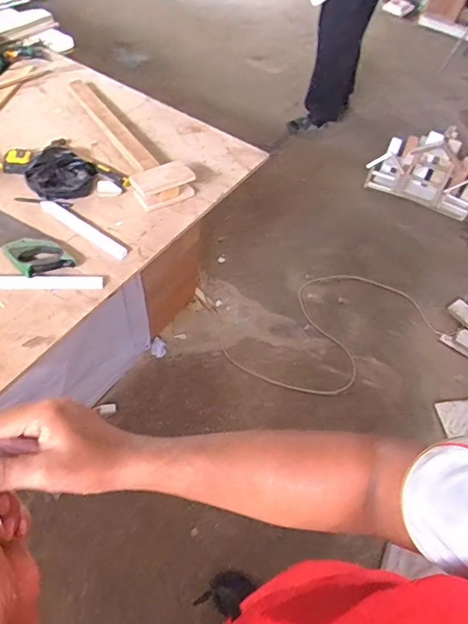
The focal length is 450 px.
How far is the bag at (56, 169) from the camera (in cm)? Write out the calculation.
Endpoints: (23, 174), (98, 173)
Physical span: about 21.3 cm
Span in pixels = sqrt((98 - 23)^2 + (174 - 173)^2) = 75 px
Distance from the camera = focal length * physical span / span in pixels = 450 * 21.3 / 75 = 127.8 cm
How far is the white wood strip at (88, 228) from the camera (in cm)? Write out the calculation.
Endpoints: (42, 201), (125, 256)
Physical span: about 26.5 cm
Span in pixels = sqrt((125 - 42)^2 + (256 - 201)^2) = 100 px
Distance from the camera = focal length * physical span / span in pixels = 450 * 26.5 / 100 = 119.2 cm
